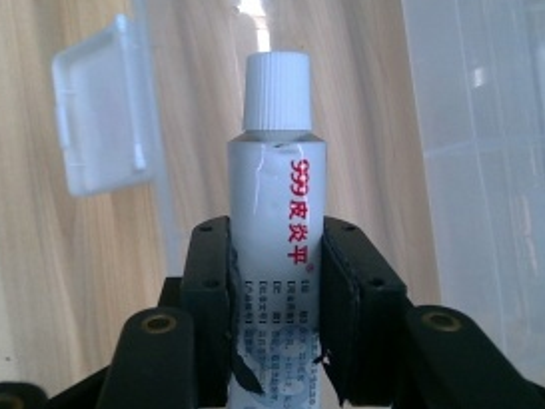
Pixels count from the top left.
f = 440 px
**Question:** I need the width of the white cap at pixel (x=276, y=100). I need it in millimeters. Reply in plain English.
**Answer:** Best guess: 14 mm.

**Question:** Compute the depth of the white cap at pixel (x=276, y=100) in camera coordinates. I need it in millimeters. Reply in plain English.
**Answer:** Approximately 91 mm.

